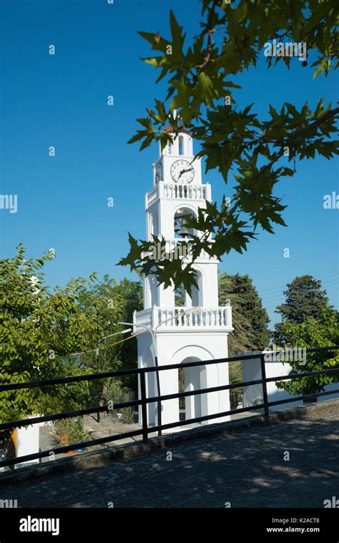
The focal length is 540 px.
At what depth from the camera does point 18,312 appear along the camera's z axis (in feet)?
46.2

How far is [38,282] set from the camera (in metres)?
14.8

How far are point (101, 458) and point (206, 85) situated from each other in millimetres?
4732

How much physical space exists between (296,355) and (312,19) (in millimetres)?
20585

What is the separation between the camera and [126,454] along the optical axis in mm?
6219

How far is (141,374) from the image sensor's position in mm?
6430

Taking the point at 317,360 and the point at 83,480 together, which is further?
the point at 317,360

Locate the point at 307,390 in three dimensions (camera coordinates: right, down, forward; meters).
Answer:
(5.69, 4.91, 22.22)

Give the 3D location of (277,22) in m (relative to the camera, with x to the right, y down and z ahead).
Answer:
(0.47, -1.08, 2.35)

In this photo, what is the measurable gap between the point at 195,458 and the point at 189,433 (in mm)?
1060

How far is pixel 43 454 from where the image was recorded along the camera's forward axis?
5.37 m

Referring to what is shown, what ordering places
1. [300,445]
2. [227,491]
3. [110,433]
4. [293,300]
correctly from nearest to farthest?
1. [227,491]
2. [300,445]
3. [110,433]
4. [293,300]

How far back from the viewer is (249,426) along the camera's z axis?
747 centimetres

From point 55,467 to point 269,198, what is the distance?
376 centimetres

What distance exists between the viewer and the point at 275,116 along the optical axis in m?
3.66

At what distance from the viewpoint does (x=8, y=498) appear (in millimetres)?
4906

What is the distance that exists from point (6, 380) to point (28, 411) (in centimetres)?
98

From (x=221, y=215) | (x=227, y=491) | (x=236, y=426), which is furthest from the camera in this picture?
(x=236, y=426)

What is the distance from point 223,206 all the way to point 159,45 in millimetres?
1323

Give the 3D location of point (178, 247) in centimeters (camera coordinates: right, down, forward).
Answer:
(6, -16, 352)

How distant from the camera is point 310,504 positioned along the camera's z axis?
4.10 meters

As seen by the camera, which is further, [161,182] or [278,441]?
[161,182]

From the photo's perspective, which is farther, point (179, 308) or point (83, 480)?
point (179, 308)
